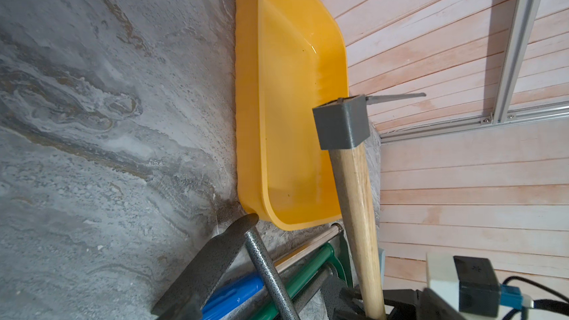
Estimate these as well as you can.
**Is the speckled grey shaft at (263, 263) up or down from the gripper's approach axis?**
down

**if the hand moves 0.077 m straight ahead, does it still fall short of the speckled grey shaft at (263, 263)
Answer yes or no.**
yes

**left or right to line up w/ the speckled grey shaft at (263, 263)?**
left

